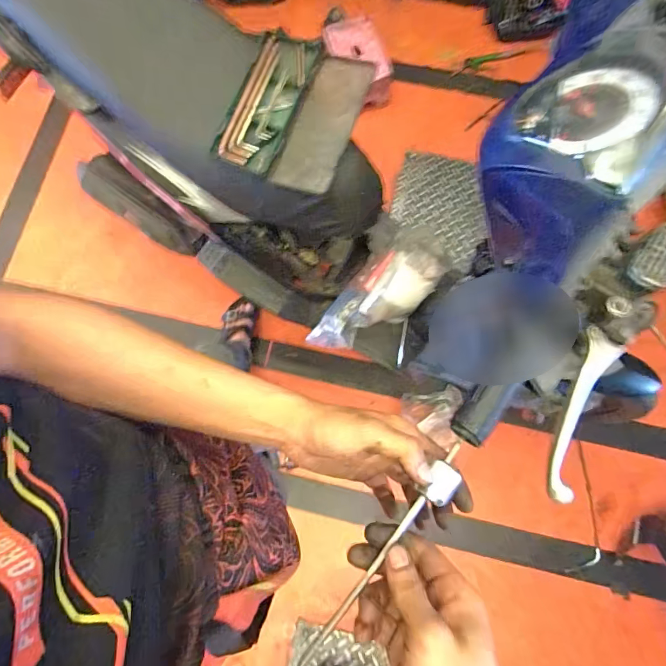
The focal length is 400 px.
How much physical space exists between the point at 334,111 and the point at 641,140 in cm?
46.1

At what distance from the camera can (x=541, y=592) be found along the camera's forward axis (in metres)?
1.271

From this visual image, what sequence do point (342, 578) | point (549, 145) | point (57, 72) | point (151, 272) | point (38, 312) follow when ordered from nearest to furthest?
1. point (38, 312)
2. point (549, 145)
3. point (57, 72)
4. point (342, 578)
5. point (151, 272)

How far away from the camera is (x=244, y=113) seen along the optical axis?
2.134 feet

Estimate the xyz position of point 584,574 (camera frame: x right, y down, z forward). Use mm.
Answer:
(805, 772, 1285)

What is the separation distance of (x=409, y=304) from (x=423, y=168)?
795mm

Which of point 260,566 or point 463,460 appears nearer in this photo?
point 260,566

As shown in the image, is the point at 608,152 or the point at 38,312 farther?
the point at 608,152

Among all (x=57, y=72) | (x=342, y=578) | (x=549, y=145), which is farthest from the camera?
(x=342, y=578)

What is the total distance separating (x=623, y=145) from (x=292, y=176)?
1.425 ft

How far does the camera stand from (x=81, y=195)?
1.412 m

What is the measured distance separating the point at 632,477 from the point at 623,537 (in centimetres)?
19.4

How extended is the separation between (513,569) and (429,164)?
1437mm

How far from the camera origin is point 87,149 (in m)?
1.329

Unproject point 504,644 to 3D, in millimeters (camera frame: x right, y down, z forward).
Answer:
(516, 936, 1209)

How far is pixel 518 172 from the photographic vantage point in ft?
1.273

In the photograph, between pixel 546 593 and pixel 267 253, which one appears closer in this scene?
pixel 267 253

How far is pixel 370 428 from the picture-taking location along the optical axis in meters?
0.294

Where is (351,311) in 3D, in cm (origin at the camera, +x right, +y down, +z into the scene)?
(4.5, -5.2, 98.0)

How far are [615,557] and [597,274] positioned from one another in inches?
56.84

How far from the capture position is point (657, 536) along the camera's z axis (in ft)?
4.014

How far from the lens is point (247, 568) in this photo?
375 millimetres

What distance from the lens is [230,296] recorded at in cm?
164.0
